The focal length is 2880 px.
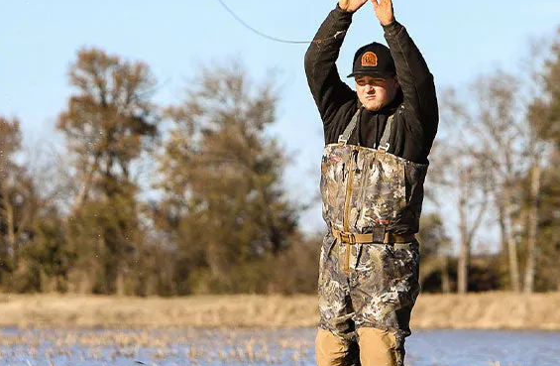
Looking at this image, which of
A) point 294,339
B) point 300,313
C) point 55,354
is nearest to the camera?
point 55,354

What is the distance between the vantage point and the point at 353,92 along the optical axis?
63.9ft

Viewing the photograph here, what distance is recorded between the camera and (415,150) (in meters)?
18.2

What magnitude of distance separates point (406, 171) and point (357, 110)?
3.04ft

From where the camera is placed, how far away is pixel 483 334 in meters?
67.0

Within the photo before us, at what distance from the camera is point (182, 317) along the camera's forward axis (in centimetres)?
7616

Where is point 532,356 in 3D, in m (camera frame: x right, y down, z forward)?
(4.26, 2.93, 48.44)

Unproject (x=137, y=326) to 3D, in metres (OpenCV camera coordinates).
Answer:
(-3.43, 3.46, 69.50)

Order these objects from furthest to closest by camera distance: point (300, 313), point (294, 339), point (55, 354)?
1. point (300, 313)
2. point (294, 339)
3. point (55, 354)

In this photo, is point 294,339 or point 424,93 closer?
point 424,93

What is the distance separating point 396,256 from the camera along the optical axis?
59.7ft

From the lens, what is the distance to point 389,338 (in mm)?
18164

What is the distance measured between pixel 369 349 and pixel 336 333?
452mm

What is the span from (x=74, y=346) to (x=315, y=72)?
28.1m

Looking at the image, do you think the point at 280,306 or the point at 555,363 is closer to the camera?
the point at 555,363

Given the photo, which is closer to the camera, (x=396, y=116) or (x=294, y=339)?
(x=396, y=116)

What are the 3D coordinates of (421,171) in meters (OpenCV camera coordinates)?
(0.91, -0.08, 18.42)

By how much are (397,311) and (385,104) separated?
138 centimetres

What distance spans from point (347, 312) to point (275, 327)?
51.1 m

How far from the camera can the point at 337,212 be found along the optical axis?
1843 centimetres

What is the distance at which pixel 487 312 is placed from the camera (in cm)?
7767

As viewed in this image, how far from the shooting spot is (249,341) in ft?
169

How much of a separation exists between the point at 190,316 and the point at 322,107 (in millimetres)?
57624
